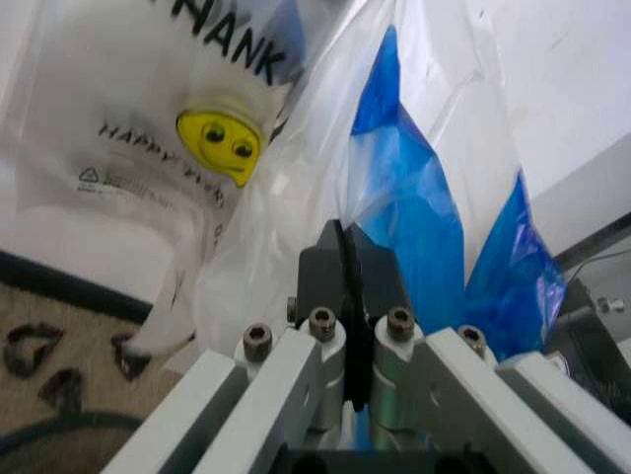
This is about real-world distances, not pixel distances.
distance from the point at (110, 275) to the point at (256, 118) is roughly 31.5 cm
distance from the point at (238, 167) to the point at (529, 83) is roughly 38.8 cm
distance from the point at (139, 35) to the point at (472, 391) is roughly 31.7 cm
The range from the camera to the point at (472, 391) is 6.3 cm.
